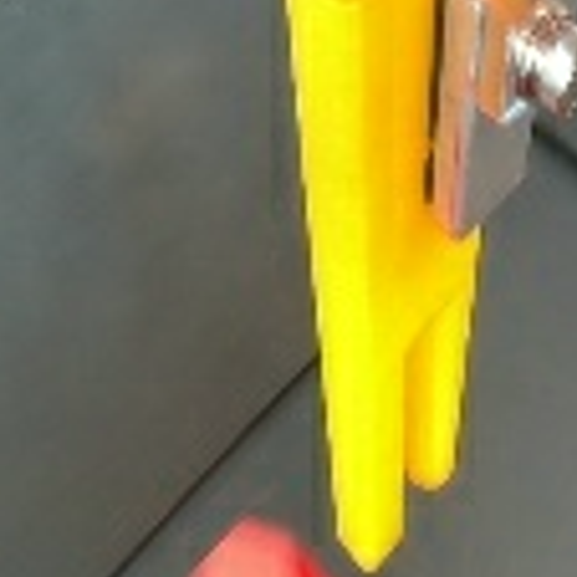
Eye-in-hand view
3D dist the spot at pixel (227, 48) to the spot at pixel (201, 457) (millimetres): 167
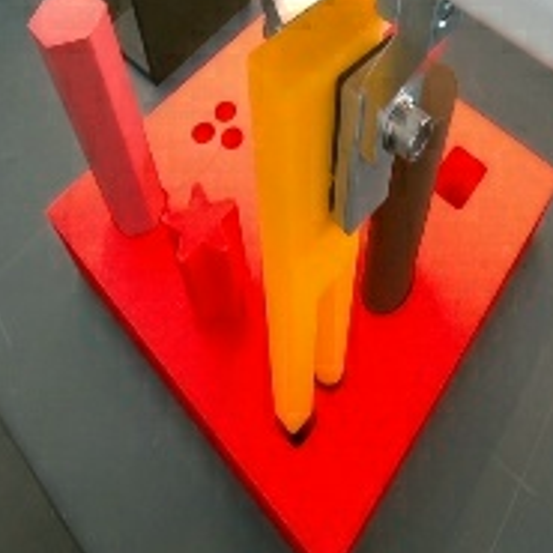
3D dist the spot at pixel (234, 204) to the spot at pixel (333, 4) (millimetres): 109
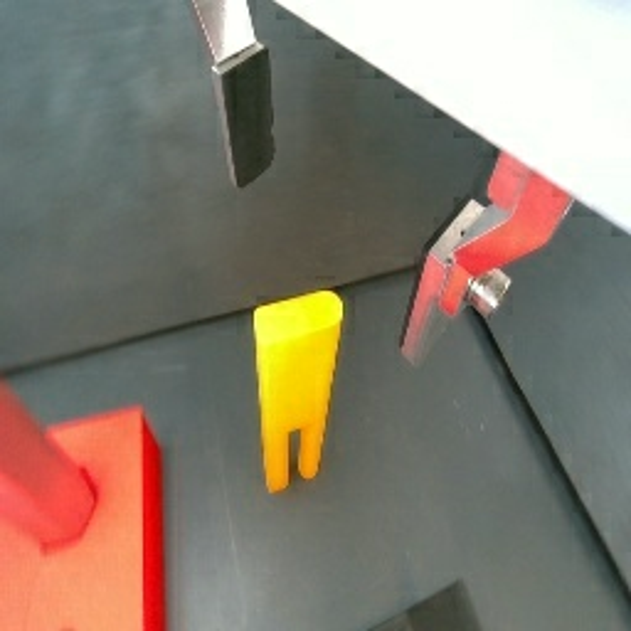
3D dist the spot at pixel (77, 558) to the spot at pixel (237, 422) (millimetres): 124
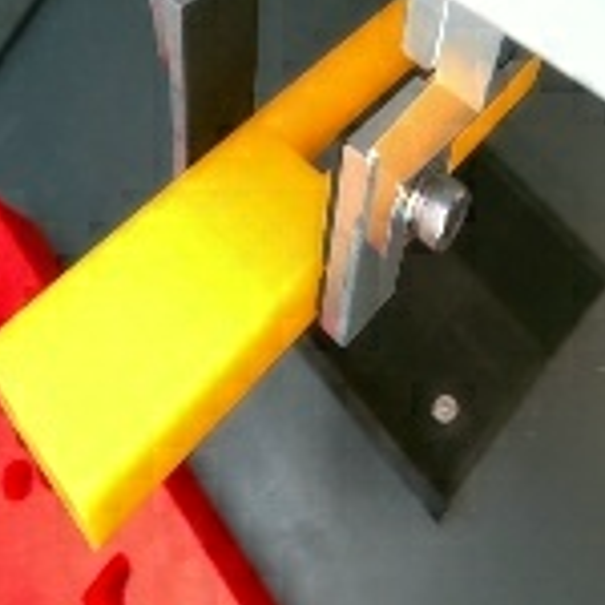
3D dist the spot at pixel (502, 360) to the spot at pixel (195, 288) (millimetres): 202
